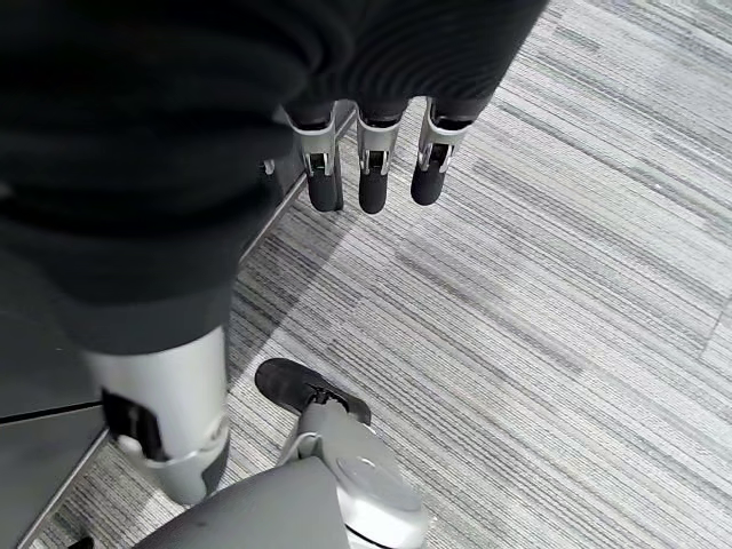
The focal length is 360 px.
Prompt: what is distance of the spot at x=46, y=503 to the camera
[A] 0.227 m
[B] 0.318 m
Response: B

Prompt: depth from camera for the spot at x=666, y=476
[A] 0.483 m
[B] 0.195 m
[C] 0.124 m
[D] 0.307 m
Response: A

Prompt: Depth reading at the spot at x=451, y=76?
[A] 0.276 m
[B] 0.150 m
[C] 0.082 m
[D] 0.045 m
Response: C

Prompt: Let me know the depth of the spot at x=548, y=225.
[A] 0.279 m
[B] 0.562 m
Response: B

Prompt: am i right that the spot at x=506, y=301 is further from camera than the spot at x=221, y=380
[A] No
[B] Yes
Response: B

